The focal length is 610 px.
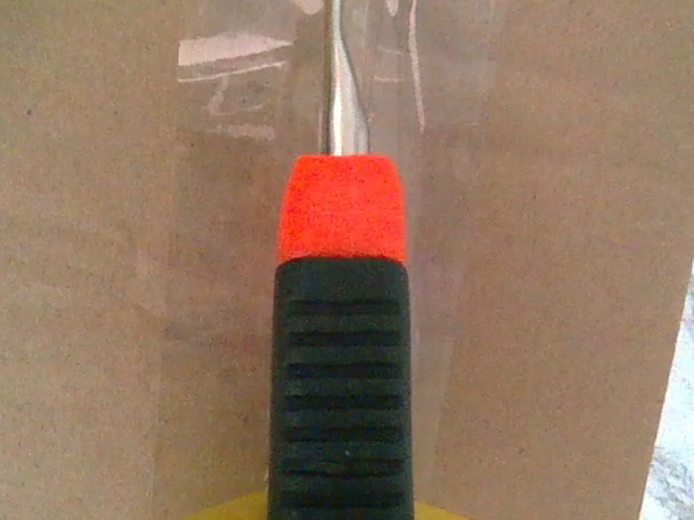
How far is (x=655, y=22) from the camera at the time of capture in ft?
0.34

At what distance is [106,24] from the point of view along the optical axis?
0.275ft

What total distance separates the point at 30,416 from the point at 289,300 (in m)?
0.05

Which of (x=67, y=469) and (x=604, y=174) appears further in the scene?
(x=604, y=174)

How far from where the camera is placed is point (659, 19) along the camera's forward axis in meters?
0.10

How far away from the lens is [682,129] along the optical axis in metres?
0.11

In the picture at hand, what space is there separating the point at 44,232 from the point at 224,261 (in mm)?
24

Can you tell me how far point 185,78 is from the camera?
88 mm

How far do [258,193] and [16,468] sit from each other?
0.170 feet

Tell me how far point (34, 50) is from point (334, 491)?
0.222 feet

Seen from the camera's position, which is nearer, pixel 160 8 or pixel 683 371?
pixel 160 8

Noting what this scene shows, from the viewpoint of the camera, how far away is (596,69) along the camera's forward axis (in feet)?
0.34

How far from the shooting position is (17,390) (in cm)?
8.1

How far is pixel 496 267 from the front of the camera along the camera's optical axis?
10.1cm

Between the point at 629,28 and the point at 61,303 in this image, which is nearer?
the point at 61,303

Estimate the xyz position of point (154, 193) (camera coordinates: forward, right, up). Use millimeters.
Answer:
(86, -27, 9)

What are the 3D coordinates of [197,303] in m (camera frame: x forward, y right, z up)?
(0.088, -0.022, -0.006)
